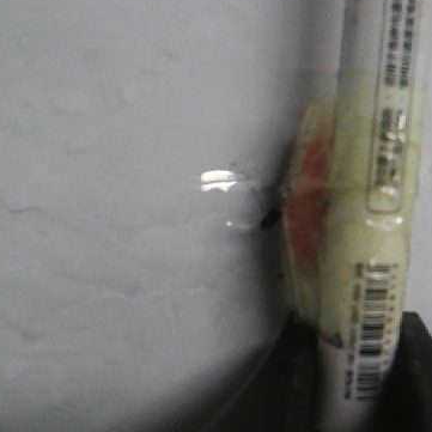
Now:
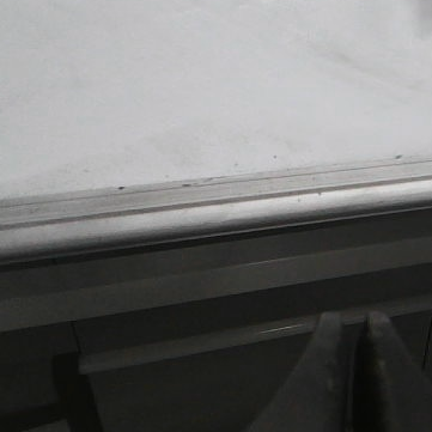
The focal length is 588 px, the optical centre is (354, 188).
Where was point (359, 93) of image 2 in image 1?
out of view
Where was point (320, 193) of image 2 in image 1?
out of view
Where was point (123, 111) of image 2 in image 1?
out of view
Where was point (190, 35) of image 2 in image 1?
out of view
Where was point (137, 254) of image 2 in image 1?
out of view
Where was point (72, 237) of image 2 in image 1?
out of view
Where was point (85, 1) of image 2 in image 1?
out of view
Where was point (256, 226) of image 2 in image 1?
out of view
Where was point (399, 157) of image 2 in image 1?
out of view
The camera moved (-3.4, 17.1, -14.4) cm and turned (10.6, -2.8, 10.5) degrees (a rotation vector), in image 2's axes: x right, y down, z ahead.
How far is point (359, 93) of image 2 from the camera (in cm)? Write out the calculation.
Same point in image 1: out of view, so can't triangulate
Depth by eye ≈ 23.5 cm
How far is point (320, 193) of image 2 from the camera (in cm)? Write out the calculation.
Same point in image 1: out of view, so can't triangulate
Depth by eye ≈ 22.4 cm
